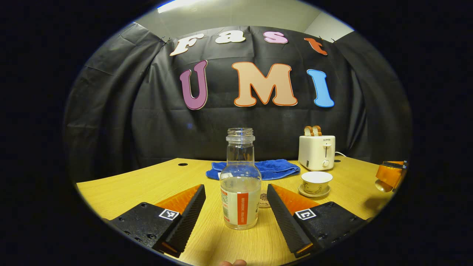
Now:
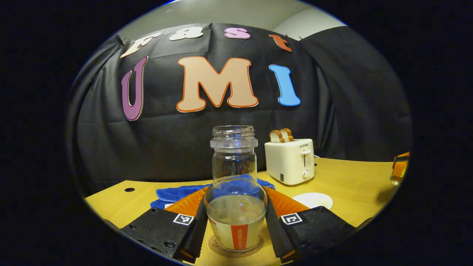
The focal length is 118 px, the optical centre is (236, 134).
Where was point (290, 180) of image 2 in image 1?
[312, 166]
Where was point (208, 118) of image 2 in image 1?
[257, 112]
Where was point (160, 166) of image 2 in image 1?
[215, 146]
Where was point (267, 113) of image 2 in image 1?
[304, 112]
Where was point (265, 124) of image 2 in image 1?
[302, 121]
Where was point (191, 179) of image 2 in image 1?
hidden
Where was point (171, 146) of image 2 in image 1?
hidden
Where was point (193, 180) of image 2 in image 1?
hidden
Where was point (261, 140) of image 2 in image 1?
[296, 133]
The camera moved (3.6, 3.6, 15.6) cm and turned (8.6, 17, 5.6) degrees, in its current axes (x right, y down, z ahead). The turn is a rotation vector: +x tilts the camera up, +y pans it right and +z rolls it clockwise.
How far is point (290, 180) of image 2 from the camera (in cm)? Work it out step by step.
Match in image 1: (312, 166)
Lens distortion: too large to triangulate
Depth by eye ~ 30.1 cm
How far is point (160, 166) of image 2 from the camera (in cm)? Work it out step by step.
Match in image 1: (215, 146)
Lens distortion: too large to triangulate
Depth by eye ~ 41.4 cm
